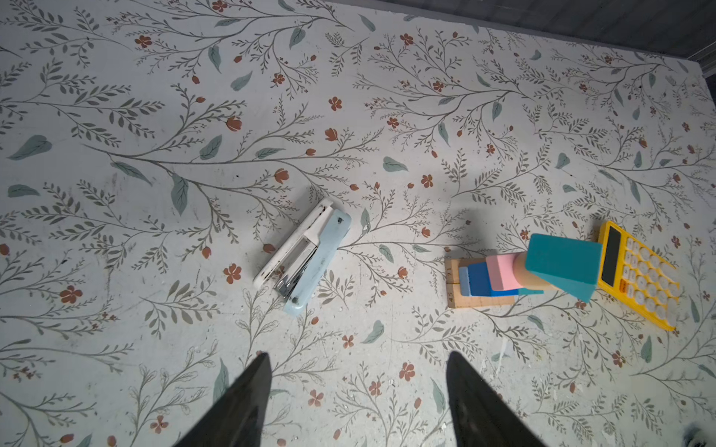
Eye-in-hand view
Query: Turn this picture upside down. Is the teal block at (563,259) then on the right or left of the stapler?
Result: left
Query: If this image were displayed mirrored, would the yellow calculator show up on the left or right half?
Result: left
Query: After mirroring the image horizontally, which of the two has the smaller x coordinate, the stapler or the yellow calculator?
Result: the yellow calculator
Query: Which fits the blank to make this true, closer to or farther from: 'the teal block at (563,259) is ___ the camera than the yellow calculator'?
Result: closer to
Query: If pixel size alone were used to judge real size, would that method underestimate or overestimate the teal block at (563,259) relative to the yellow calculator?
Result: overestimate
Query: If you pull the teal block at (563,259) toward the centre of the photo, on which side of it are you, left or right?
Result: left
